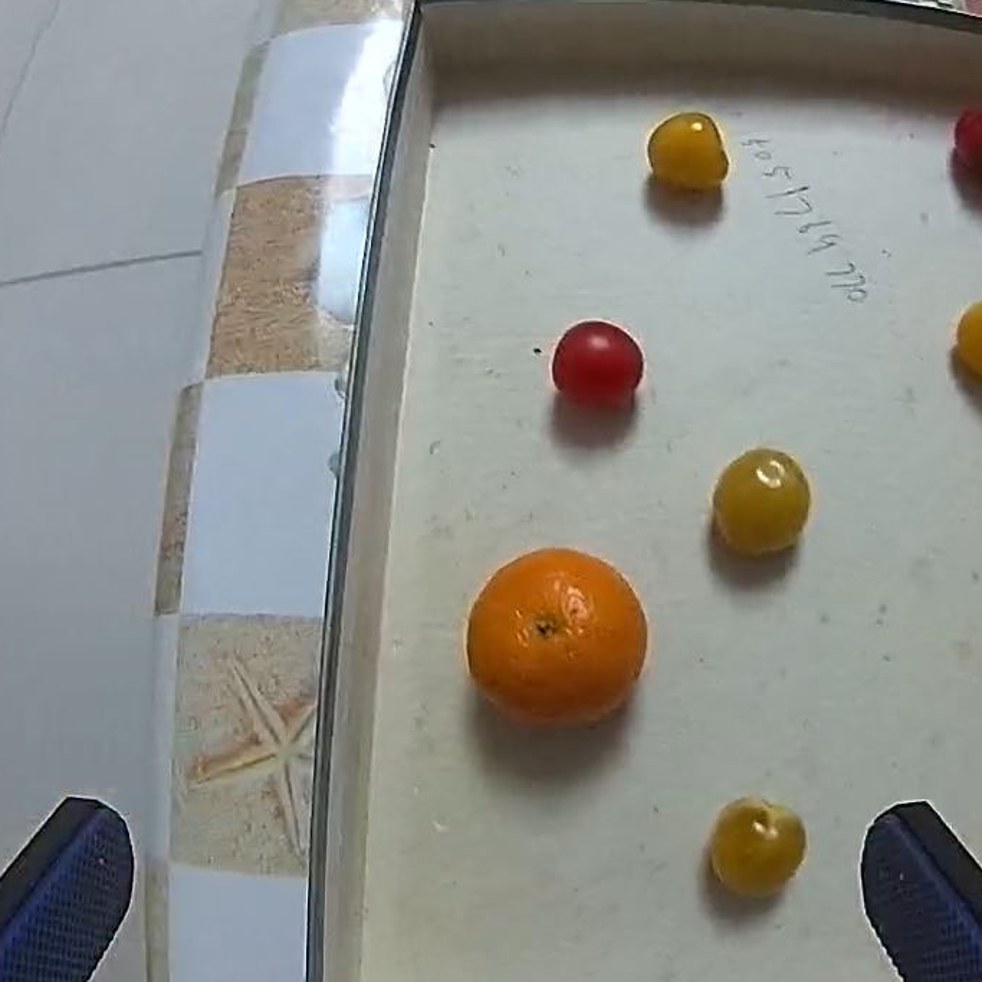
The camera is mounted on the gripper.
### Starting at the small yellow fruit at column 756, row 846 in the picture, which direction, right or left, leads horizontally to the orange at column 555, row 637?
left

### After the wrist spins the camera 360 degrees about its viewing axis, where does the small yellow fruit at column 756, row 846 appear, right or left?
right

